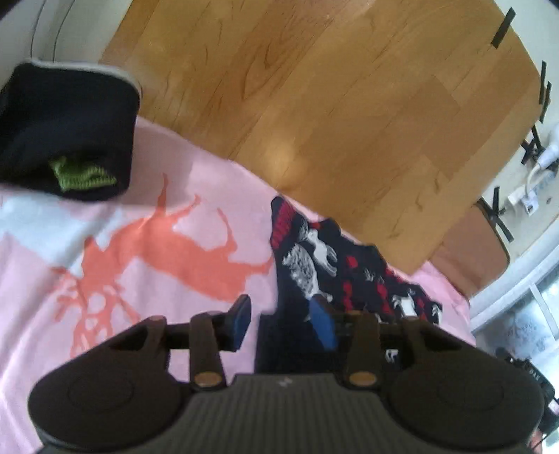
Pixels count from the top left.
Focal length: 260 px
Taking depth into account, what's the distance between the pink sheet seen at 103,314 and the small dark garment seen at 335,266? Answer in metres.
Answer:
about 0.290m
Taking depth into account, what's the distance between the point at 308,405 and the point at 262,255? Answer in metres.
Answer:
about 0.258m
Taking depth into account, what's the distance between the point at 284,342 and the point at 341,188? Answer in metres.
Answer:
about 0.327m
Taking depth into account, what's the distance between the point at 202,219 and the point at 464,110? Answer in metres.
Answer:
about 0.477m
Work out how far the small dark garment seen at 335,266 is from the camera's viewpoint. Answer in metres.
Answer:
about 0.353m
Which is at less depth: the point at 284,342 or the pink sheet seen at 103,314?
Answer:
the pink sheet seen at 103,314
